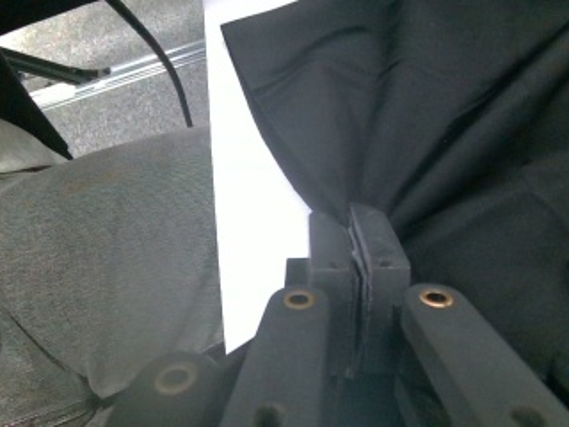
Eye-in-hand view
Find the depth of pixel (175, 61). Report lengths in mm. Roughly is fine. 1220 mm
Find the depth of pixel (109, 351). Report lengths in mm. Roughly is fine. 289 mm
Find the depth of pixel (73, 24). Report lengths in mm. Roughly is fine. 1455 mm
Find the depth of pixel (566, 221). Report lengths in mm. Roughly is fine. 103 mm
